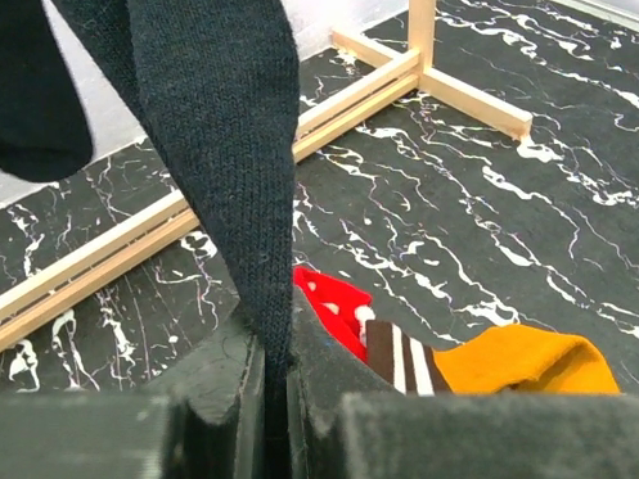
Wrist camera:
Question: Which has the larger distance to the camera, the point at (630, 143) or the point at (599, 69)?
Answer: point at (599, 69)

Question: What's the distance from my viewpoint to the point at (468, 199)? [m] A rough figure will do. Just the number.
Answer: 0.49

Question: From the camera's point of view, which is nearer: the point at (64, 384) or the point at (561, 186)?
Answer: point at (64, 384)

